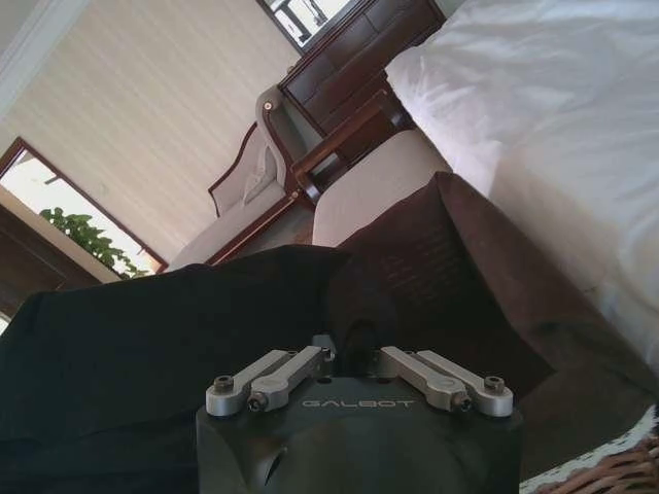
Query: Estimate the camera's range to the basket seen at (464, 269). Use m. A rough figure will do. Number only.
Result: 0.46
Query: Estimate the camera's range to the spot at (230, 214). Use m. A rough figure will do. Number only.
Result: 3.24
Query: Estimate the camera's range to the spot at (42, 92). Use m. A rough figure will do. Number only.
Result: 3.33
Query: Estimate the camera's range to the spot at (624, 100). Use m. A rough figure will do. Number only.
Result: 0.34
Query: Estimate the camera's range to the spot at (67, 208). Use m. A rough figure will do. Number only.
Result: 4.41
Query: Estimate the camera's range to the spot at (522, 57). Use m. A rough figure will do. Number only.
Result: 0.60
